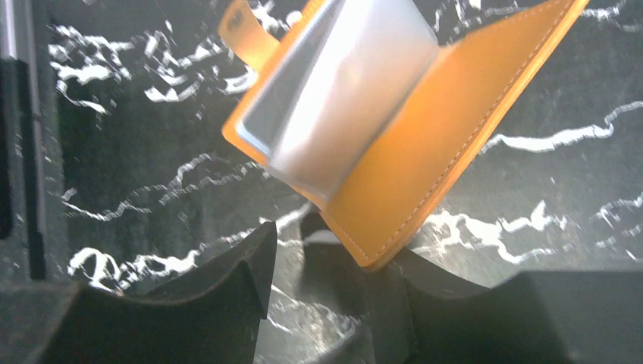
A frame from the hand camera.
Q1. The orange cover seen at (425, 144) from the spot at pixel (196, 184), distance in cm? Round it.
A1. Around 14 centimeters, point to point.

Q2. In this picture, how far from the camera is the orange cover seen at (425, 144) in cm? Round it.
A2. 11 centimeters.

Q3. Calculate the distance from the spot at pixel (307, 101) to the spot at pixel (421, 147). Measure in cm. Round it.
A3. That's roughly 4 centimeters.

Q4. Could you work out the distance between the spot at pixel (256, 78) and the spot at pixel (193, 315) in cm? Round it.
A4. My estimate is 16 centimeters.

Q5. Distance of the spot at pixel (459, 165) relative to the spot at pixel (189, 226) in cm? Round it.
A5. Approximately 16 centimeters.

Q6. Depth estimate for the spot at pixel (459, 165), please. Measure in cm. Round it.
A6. Depth: 9 centimeters.

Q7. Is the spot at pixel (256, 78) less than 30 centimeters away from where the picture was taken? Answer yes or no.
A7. yes

